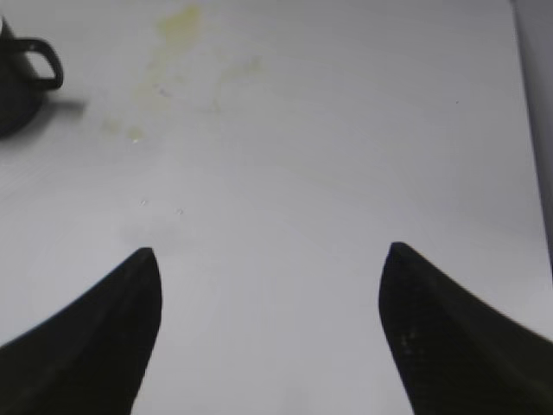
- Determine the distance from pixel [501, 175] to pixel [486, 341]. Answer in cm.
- 42.2 centimetres
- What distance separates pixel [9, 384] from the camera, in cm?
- 6.2 centimetres
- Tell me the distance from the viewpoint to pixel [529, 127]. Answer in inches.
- 18.9 inches
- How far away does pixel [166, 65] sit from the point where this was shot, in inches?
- 18.0 inches
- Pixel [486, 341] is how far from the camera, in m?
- 0.074 metres
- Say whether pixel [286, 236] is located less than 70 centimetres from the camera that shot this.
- Yes
